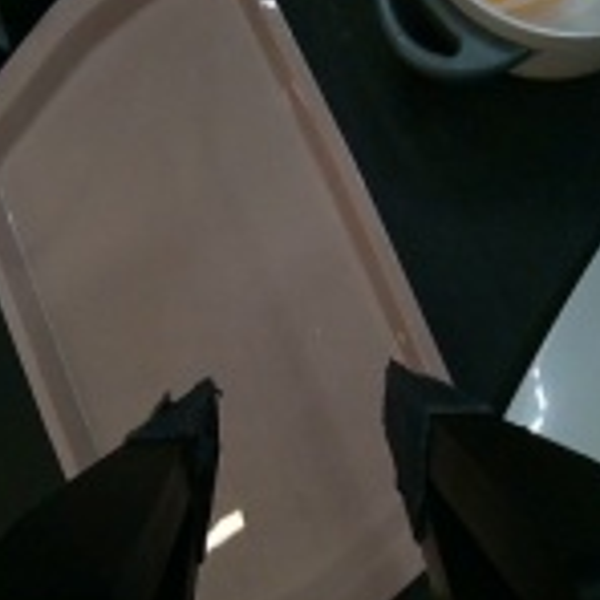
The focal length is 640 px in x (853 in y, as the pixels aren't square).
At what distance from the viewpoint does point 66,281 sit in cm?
27.5

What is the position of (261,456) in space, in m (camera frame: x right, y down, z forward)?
(-0.016, 0.047, 0.256)

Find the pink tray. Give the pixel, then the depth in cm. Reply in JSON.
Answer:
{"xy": [160, 216], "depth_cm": 26.8}

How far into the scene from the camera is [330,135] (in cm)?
24.7

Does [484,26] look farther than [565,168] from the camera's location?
No

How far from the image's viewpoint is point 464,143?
0.246m

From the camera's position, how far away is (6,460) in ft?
0.914

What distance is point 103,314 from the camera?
271 millimetres

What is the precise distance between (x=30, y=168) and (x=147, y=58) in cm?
6.5

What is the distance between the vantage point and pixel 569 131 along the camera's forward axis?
23.9 centimetres

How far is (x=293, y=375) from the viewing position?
0.255m

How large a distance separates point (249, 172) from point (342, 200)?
0.040 metres

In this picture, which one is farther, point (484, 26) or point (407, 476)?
point (484, 26)

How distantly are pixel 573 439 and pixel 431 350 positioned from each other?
5.5 cm

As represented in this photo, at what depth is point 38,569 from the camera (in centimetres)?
7.6

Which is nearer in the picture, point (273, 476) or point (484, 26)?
point (484, 26)

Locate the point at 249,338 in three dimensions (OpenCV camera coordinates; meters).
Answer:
(-0.021, 0.012, 0.259)

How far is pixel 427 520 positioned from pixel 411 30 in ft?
0.420
